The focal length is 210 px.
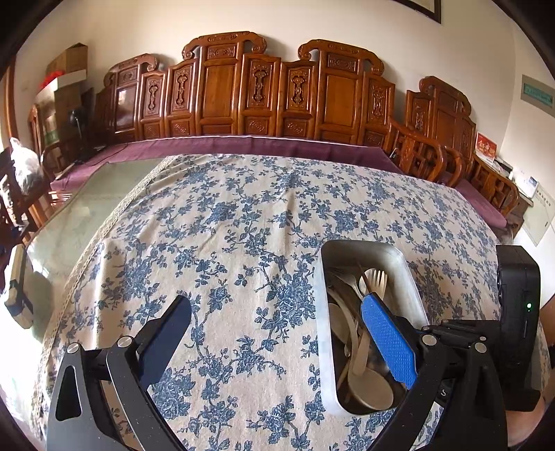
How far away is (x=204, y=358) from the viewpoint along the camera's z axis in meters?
0.196

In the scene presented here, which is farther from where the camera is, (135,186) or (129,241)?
(135,186)

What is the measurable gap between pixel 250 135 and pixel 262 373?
46.13 inches

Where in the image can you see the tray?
(321, 312)

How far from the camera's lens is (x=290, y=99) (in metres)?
1.026

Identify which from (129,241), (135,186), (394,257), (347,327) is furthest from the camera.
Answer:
(135,186)

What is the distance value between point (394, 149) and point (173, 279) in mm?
1219

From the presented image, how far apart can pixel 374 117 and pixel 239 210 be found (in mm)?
1135

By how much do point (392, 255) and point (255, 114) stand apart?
1115 mm

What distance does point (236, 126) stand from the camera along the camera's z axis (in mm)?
1110

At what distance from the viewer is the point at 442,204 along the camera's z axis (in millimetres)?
497

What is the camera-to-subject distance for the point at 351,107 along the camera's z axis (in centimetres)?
102.4

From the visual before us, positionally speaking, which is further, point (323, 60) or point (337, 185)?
point (323, 60)

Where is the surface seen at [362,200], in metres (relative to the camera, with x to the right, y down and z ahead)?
(0.194, -0.082, 0.454)

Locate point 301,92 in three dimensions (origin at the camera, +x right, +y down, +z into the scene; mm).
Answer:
(140, -812, 1007)

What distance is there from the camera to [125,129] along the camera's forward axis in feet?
3.555

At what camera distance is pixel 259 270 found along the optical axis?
11.57 inches

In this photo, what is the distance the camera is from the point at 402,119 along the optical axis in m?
1.057
